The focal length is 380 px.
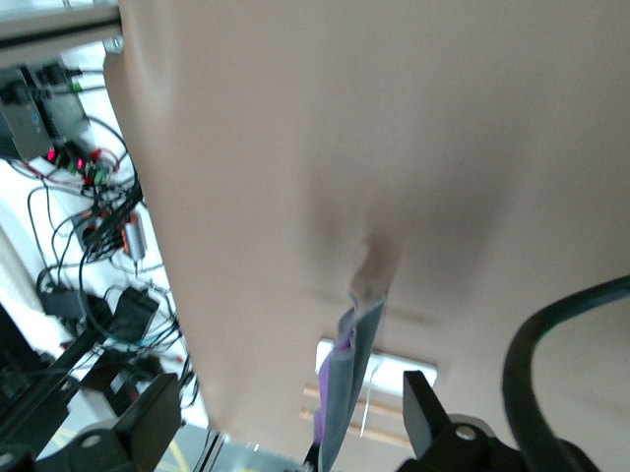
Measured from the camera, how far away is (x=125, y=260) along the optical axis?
829mm

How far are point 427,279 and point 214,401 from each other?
759 mm

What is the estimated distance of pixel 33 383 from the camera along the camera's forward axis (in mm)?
844

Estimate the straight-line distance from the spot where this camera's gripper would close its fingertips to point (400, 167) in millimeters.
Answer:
395

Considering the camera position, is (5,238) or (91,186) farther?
(5,238)

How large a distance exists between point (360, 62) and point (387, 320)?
43.1cm

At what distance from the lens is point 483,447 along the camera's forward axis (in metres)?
0.098

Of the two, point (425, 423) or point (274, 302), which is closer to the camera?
point (425, 423)

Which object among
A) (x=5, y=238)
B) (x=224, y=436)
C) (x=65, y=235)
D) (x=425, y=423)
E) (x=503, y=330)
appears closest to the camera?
(x=425, y=423)

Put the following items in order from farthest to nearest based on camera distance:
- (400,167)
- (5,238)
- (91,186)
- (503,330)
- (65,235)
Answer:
1. (5,238)
2. (65,235)
3. (91,186)
4. (503,330)
5. (400,167)

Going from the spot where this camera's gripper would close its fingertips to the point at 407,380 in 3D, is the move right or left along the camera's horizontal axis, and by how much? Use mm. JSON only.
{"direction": "right", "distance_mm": 44}

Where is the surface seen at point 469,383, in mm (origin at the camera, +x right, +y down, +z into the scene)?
(287, 276, 718)

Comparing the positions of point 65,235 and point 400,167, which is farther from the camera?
point 65,235

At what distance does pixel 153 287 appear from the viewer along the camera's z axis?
0.863 meters

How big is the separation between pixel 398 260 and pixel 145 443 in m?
0.512

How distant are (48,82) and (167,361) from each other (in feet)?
2.422

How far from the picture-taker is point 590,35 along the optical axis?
371mm

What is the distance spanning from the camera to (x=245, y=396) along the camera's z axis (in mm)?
994

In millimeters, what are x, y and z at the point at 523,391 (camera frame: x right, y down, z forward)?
(58, 43, 106)

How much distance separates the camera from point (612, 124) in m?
0.408

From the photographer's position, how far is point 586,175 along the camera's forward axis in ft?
1.465

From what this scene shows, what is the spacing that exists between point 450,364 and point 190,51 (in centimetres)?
66.4

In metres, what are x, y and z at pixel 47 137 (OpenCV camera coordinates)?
(-0.440, -0.164, 0.615)

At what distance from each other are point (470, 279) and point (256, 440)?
0.874 m

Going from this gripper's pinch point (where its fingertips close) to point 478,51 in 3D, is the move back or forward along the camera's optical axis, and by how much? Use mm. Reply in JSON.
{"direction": "forward", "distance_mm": 241}

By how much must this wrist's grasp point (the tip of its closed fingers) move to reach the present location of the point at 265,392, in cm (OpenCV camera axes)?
(-12.0, 32.9, 78.6)

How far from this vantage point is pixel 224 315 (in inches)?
31.81
